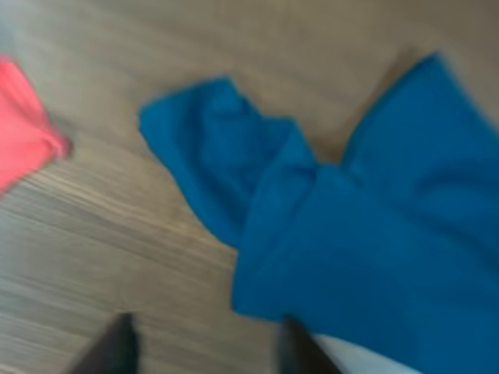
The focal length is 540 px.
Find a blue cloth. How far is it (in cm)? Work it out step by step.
Location: (453, 254)
Endpoints: (408, 364), (491, 130)
Span in the image = √((491 − 408)² + (364 − 130)²) = 248 px
Real span ≈ 20.3 cm
Depth = focal length × real span / span in the image = 540 × 20.3 / 248 = 44.2 cm
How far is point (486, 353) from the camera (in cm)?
41.7
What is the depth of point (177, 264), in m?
0.392
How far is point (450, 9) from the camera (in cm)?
46.0
